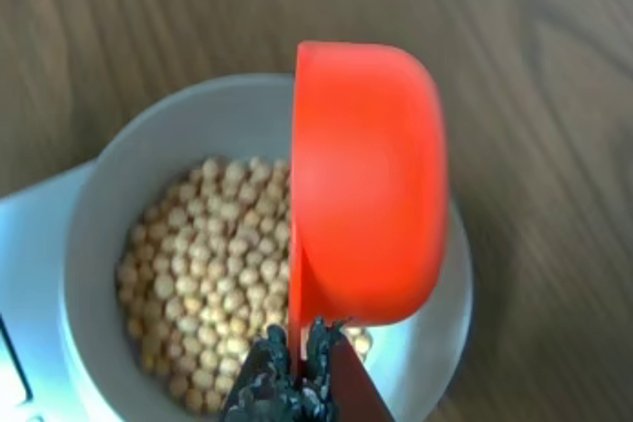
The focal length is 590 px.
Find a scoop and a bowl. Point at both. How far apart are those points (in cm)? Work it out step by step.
Scoop: pixel (371, 198), depth: about 10.0 cm
Bowl: pixel (225, 119), depth: about 19.9 cm
Offset in the image plane: about 4.1 cm
Depth offset = 19.9 - 10.0 = 9.9 cm
Total distance = sqrt(offset in the image plane^2 + depth offset^2) = sqrt(4.1^2 + 9.9^2) = 10.7 cm
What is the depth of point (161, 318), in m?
0.198
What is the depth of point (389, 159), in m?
0.101
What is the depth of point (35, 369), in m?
0.210
